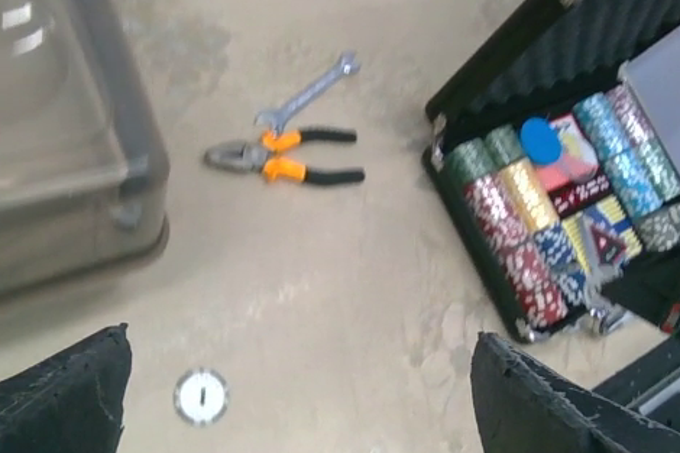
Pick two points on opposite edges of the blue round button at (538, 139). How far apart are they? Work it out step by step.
Real span: about 4.9 cm
Edge pixels: (527, 122), (554, 163)
Span in the image = sqrt((554 - 527)^2 + (163 - 122)^2) = 49 px
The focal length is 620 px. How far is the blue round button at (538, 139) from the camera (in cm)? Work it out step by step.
Distance from the camera = focal length * real span / span in the image = 620 * 4.9 / 49 = 62.0 cm
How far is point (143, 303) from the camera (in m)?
0.462
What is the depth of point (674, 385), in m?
0.650
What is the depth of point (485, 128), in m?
0.591
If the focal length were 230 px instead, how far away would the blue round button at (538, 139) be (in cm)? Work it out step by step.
Distance from the camera = focal length * real span / span in the image = 230 * 4.9 / 49 = 23.0 cm
